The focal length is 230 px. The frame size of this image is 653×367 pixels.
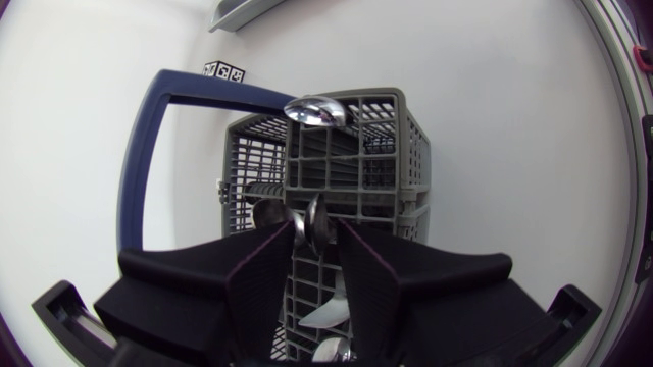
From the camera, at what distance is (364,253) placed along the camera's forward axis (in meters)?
0.067

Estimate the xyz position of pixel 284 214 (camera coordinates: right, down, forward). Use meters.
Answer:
(-0.018, 0.027, 0.126)

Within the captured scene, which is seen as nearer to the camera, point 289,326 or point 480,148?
point 289,326

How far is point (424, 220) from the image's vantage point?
176 mm

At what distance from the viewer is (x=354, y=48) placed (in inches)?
10.14

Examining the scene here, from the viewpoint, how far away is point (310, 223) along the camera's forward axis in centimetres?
9.8

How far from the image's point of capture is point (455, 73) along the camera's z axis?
18.7cm

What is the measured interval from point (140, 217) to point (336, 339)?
0.404 ft

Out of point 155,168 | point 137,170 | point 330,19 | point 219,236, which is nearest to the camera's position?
point 137,170

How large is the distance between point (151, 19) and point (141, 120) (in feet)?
2.549

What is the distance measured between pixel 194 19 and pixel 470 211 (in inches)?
36.75

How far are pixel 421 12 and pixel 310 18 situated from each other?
0.565 ft

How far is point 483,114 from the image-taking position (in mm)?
171

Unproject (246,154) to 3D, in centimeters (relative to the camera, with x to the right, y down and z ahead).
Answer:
(-6.3, -1.1, 19.9)

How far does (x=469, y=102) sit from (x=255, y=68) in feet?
1.097

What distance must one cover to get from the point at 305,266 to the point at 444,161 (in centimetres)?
15.4

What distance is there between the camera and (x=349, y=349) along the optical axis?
0.341 ft

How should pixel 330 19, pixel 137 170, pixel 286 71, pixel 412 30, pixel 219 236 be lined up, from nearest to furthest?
1. pixel 137 170
2. pixel 412 30
3. pixel 330 19
4. pixel 286 71
5. pixel 219 236

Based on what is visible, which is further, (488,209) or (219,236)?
(219,236)

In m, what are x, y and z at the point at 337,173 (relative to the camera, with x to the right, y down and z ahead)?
(0.011, 0.004, 0.126)

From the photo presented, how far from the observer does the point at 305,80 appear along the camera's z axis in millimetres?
299

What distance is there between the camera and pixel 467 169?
0.179 metres

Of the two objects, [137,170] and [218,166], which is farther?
[218,166]
